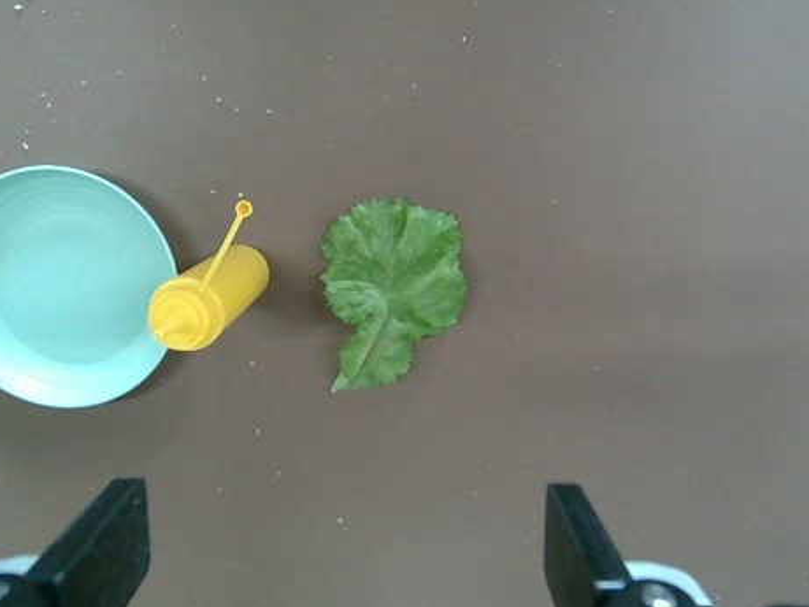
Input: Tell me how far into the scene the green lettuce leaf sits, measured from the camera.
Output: 54.7 centimetres.
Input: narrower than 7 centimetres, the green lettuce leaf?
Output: No.
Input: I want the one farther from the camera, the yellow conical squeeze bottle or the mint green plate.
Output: The mint green plate.
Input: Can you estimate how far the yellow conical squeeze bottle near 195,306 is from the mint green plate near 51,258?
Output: 22.3 centimetres.
